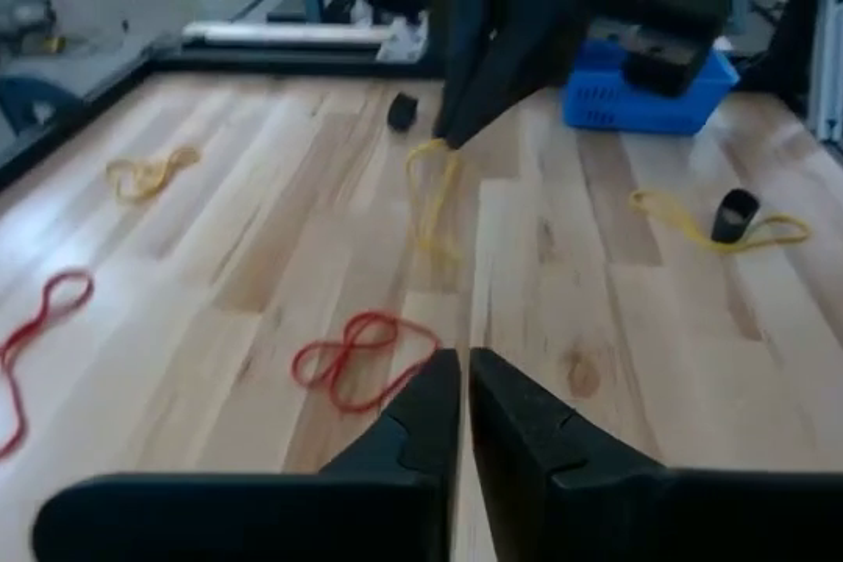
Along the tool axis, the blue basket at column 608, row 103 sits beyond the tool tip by 0.40 metres.
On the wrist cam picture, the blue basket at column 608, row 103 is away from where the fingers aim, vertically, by 0.05 metres up.
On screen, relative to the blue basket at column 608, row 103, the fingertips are lower.
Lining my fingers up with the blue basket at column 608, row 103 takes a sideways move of 0.16 metres right.
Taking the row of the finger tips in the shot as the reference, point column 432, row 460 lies below it.
